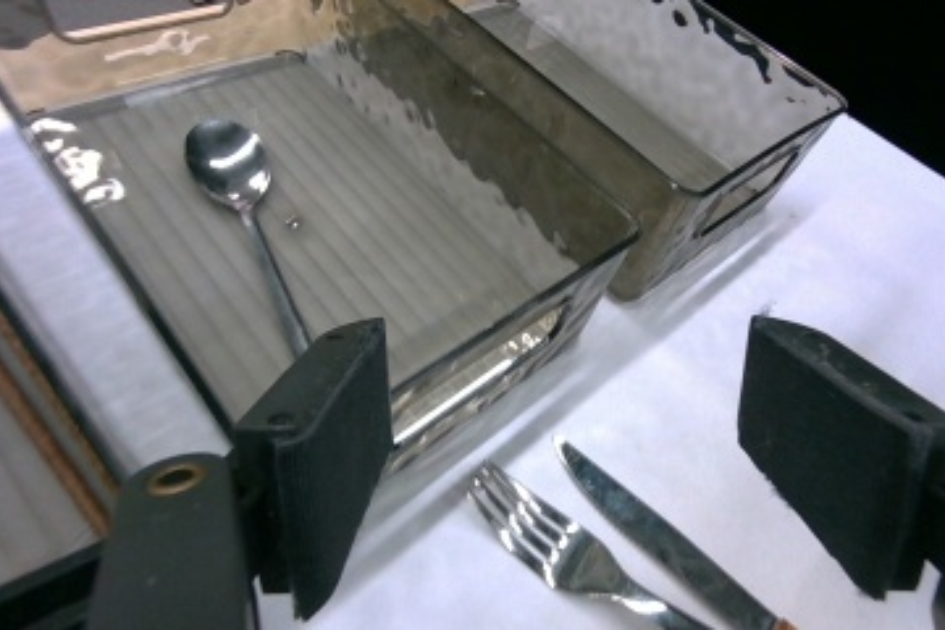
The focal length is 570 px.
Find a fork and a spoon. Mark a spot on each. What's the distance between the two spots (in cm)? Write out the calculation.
Fork: pixel (544, 536), depth ≈ 21.4 cm
Spoon: pixel (227, 161), depth ≈ 26.6 cm
Gap across the image ≈ 21.4 cm
Depth gap = 26.6 − 21.4 = 5.2 cm
Straight-line distance = √(gap across the image² + depth gap²) = √(21.4² + 5.2²) = 22.0 cm
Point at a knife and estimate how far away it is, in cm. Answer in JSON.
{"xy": [628, 513], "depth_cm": 22.5}
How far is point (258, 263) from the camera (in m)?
0.257
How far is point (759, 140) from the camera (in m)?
0.350
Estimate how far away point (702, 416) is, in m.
0.262
